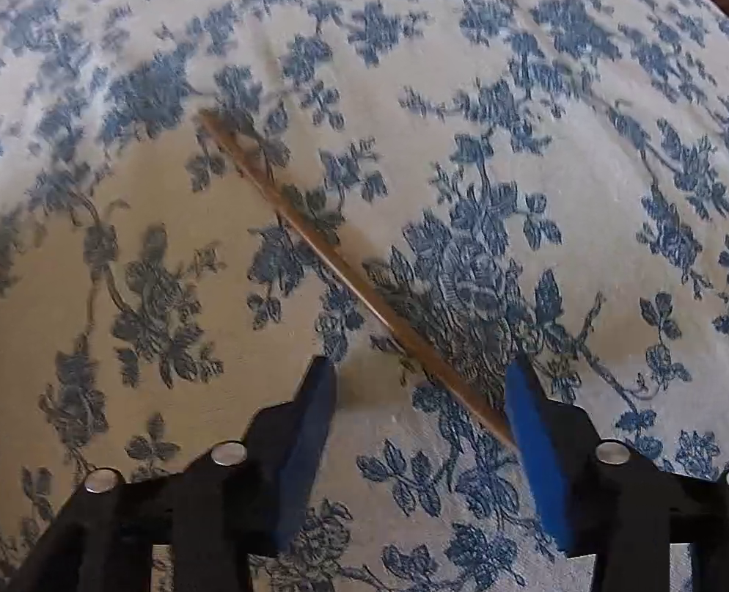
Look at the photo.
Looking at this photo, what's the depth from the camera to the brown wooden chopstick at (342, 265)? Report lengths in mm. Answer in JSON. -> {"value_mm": 146}
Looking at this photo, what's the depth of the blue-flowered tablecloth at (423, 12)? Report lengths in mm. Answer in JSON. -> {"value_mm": 201}
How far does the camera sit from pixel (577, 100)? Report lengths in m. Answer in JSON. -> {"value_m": 0.176}
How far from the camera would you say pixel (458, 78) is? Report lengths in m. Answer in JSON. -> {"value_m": 0.180}
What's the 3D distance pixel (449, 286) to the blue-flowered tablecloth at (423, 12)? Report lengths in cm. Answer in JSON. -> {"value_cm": 15.5}
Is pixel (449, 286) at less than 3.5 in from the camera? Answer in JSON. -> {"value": false}
